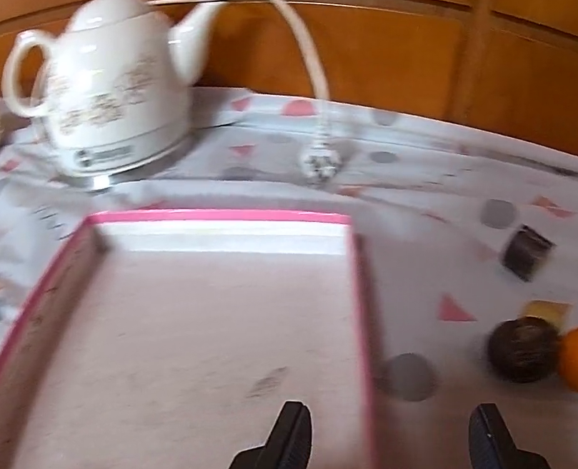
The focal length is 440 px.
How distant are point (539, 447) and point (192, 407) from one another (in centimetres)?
17.3

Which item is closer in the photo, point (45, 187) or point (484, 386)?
point (484, 386)

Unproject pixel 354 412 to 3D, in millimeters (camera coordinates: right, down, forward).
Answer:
(28, 83, 191)

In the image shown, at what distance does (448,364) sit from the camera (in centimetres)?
21.6

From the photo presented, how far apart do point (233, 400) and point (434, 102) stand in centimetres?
38.6

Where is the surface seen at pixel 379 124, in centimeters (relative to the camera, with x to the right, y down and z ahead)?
(8.8, -11.5, 43.7)

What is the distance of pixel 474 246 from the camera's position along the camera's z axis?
306 millimetres

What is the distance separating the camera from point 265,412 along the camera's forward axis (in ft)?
0.64

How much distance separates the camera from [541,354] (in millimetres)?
196

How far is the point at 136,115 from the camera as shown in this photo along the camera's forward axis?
0.36m

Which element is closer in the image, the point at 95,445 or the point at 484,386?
the point at 95,445

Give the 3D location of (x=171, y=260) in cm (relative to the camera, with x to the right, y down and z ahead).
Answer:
(-7.9, 1.5, 28.8)

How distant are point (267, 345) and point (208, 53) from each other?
38.0cm

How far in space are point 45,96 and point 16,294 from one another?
19.4 centimetres

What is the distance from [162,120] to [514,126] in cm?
36.9

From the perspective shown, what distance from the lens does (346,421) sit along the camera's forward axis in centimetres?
18.8

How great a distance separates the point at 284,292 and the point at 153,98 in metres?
0.22

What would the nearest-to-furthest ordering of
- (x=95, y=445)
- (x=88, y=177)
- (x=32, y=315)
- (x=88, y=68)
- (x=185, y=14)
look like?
(x=95, y=445)
(x=32, y=315)
(x=88, y=68)
(x=88, y=177)
(x=185, y=14)

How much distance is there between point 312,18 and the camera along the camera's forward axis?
0.43 m

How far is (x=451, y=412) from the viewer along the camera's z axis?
0.19 metres

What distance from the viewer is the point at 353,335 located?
22.8 cm

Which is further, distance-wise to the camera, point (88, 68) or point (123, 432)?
point (88, 68)

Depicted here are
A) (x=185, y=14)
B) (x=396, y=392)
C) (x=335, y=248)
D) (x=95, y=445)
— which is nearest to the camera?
(x=95, y=445)
